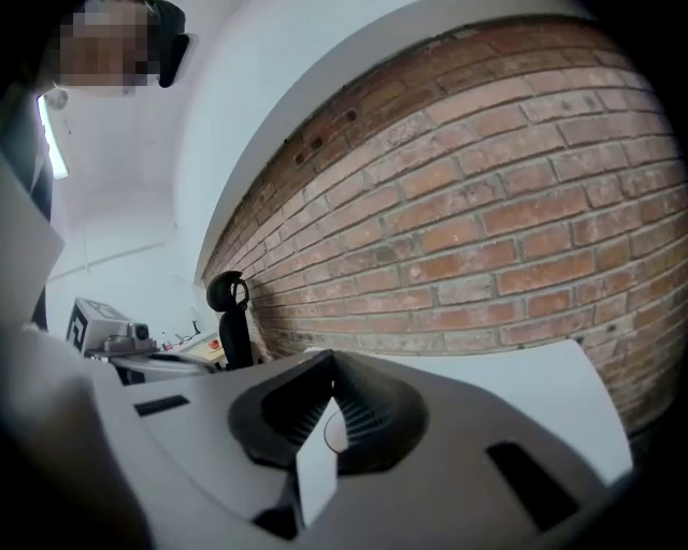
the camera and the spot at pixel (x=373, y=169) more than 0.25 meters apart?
yes
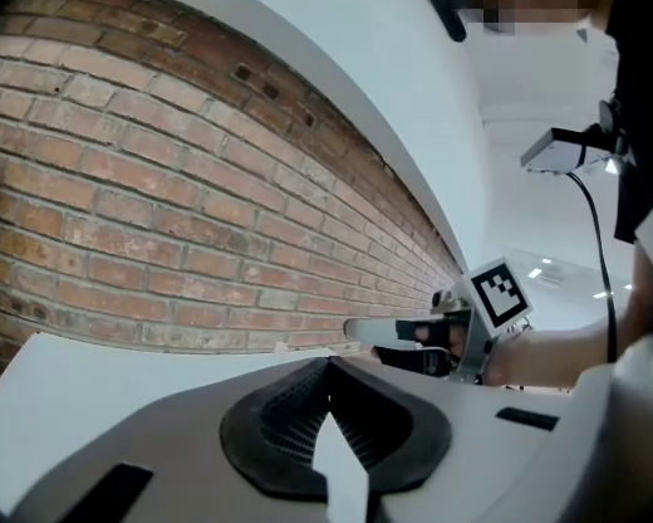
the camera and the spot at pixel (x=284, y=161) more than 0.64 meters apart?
no
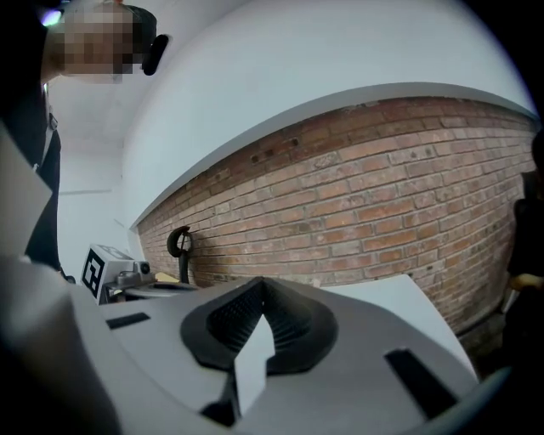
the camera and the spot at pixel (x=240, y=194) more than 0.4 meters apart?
yes
